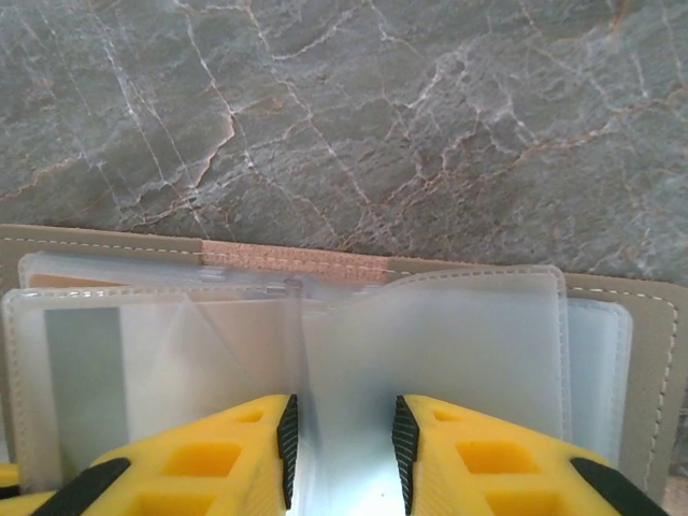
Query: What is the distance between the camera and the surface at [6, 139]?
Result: 4.2 in.
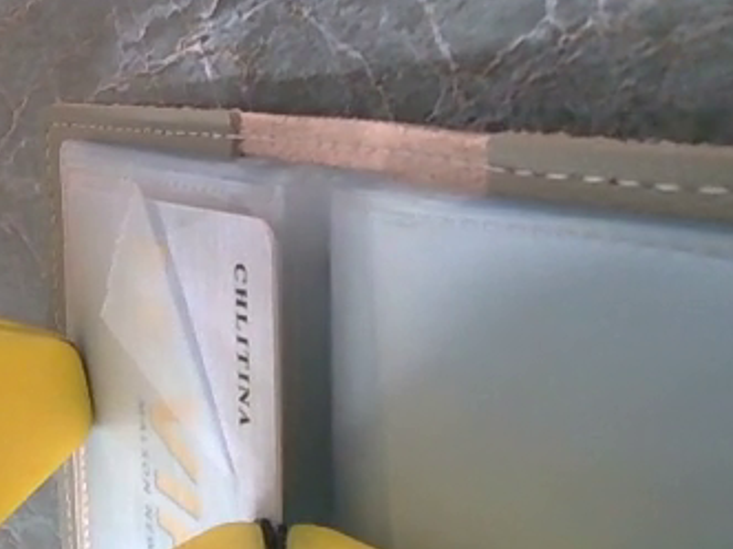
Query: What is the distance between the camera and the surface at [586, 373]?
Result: 2.8 in.
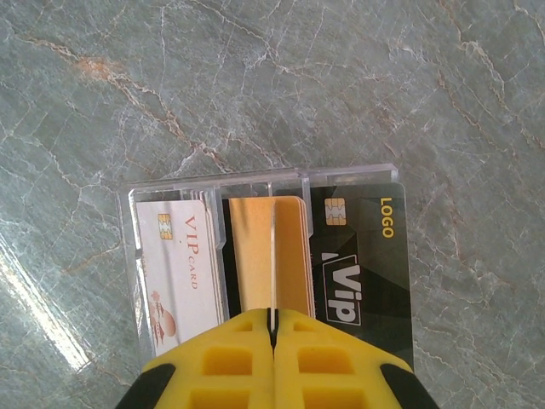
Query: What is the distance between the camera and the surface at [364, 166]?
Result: 7.4 in.
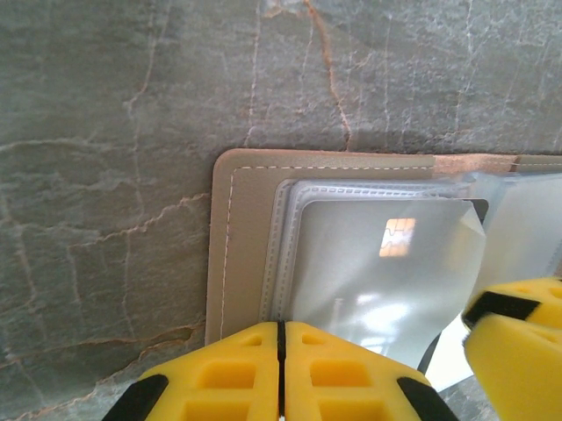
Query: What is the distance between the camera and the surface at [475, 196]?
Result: 4.1 in.
